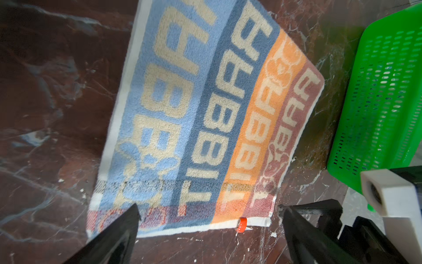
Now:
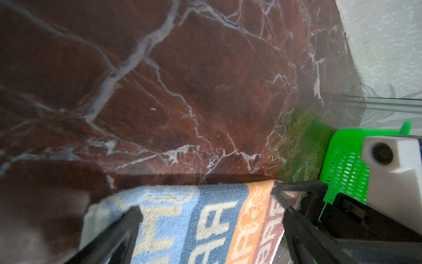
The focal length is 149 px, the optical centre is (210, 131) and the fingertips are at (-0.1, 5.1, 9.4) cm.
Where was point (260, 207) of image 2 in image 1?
[287, 69]
